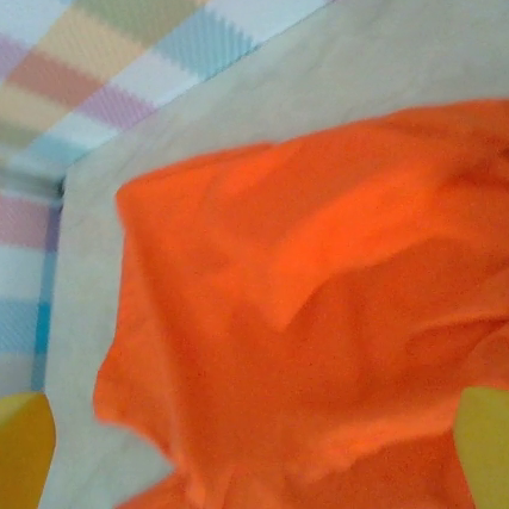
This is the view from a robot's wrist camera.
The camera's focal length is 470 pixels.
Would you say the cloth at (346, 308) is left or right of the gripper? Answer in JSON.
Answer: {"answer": "right"}
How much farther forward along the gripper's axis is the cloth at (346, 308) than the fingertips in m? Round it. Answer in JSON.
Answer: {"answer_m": 0.21}
